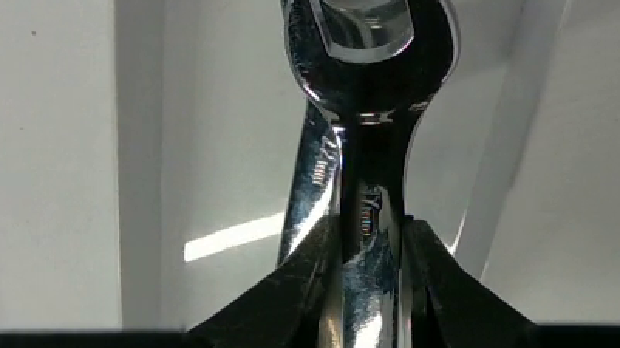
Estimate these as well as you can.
Prompt: Moving the translucent white plastic tray @ 223,56 toward the silver open-end wrench @ 365,95: is that a move to the left or to the right in this view?
Response: right

Prompt: After the gripper moves 12 centimetres in its pointing direction, are the fingertips beyond the point level with the translucent white plastic tray @ 223,56?
Response: yes

